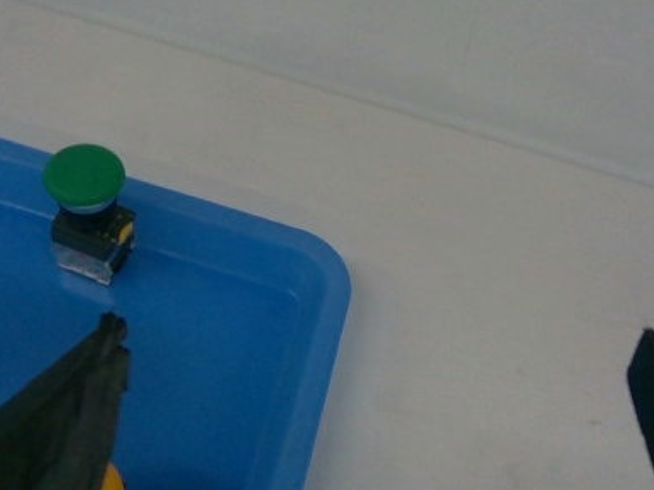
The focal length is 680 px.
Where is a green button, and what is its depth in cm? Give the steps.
Location: (85, 180)
Endpoints: (43, 179), (124, 179)
Span in pixels = 124 − 43 = 81 px
Actual span ≈ 3.7 cm
Depth = focal length × actual span ÷ span in pixels = 680 × 3.7 ÷ 81 = 31.1 cm
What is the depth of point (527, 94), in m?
0.506
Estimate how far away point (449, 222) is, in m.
0.443
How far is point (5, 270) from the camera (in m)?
0.363
